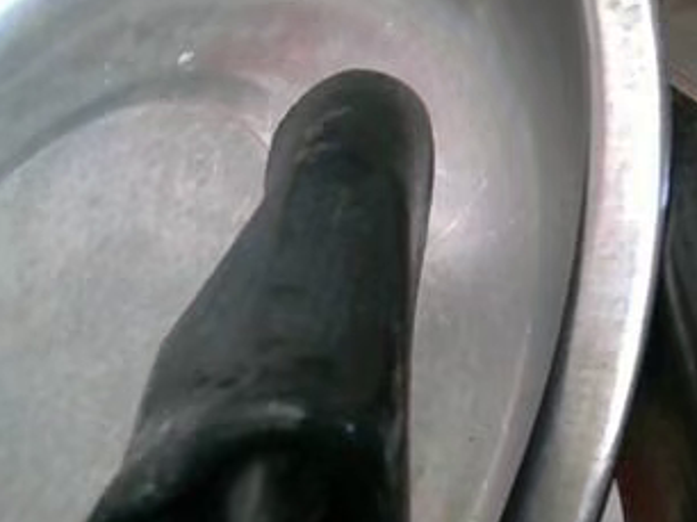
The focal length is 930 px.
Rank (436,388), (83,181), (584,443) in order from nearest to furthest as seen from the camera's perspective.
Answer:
(584,443)
(436,388)
(83,181)

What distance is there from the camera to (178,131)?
0.163m

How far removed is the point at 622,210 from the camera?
2.62 inches

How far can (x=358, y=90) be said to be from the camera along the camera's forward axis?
9.1 cm

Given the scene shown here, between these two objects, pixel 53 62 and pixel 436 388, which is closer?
pixel 436 388

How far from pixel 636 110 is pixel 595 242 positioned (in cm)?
1.3

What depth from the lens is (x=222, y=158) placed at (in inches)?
6.03

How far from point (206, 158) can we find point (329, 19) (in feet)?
0.099

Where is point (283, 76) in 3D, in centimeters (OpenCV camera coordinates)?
(-1.0, -3.0, 15.2)

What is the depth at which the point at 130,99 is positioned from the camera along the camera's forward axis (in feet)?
0.572

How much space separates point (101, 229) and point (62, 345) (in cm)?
2.1

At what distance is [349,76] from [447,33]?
0.125ft

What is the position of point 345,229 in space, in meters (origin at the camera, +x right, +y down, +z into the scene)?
(0.000, -0.002, 0.070)

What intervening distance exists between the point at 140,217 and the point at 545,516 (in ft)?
0.356

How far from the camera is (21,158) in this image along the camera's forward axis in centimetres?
18.5

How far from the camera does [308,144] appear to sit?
82 mm

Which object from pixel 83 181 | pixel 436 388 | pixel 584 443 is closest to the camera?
pixel 584 443

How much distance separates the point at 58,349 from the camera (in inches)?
5.99

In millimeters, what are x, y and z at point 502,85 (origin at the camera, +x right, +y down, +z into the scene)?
(20, -23, 117)

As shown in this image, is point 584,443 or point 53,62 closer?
point 584,443

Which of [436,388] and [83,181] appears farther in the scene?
[83,181]

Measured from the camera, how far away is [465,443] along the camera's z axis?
100 mm

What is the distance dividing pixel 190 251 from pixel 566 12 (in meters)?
0.073
